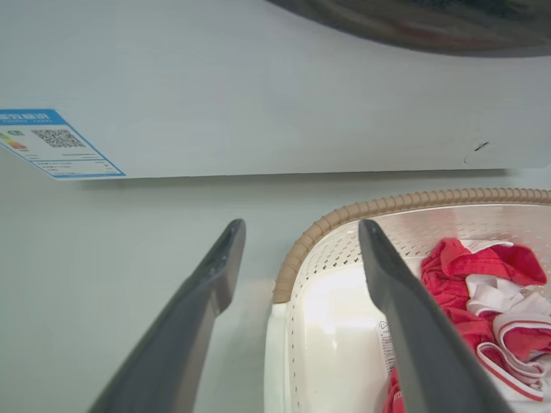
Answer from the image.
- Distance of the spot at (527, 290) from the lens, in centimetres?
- 23.3 cm
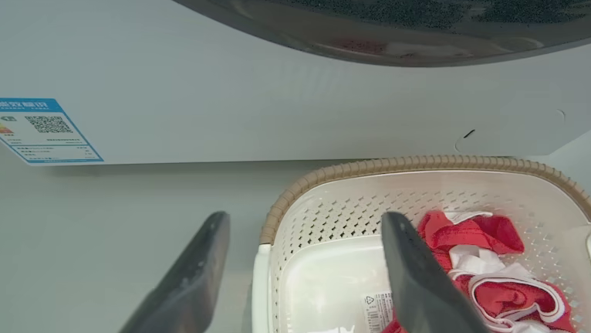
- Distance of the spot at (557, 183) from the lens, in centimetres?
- 31.0 cm
